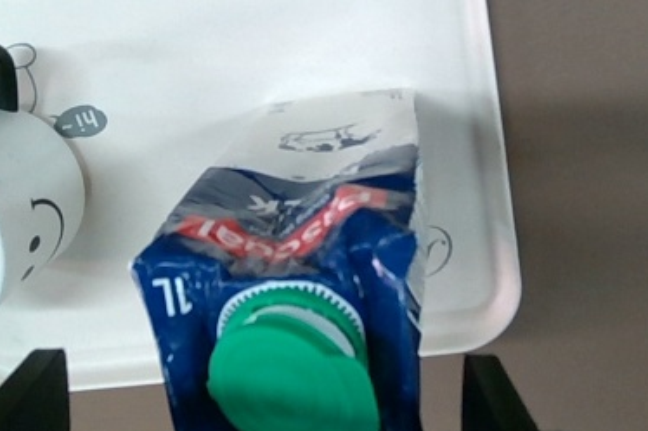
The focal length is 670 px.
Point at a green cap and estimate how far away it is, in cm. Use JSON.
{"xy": [290, 383], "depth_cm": 13.0}
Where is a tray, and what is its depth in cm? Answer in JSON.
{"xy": [148, 42], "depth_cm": 32.6}
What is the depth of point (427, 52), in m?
0.31
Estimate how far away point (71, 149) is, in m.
0.34
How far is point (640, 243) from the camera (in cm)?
31.9
